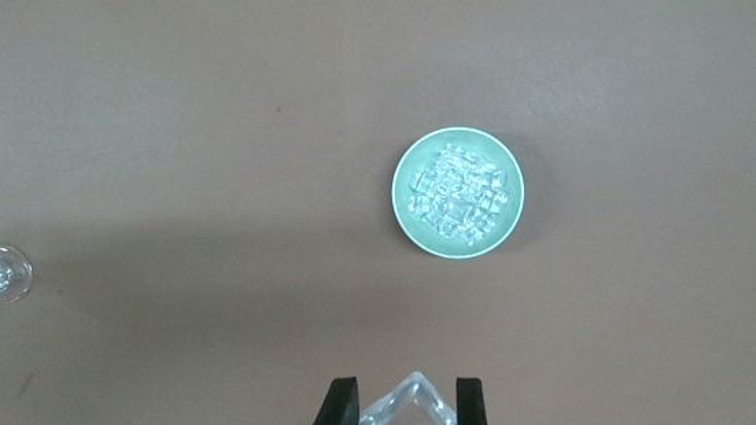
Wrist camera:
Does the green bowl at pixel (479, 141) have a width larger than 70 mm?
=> yes
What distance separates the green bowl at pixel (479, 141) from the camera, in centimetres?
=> 56
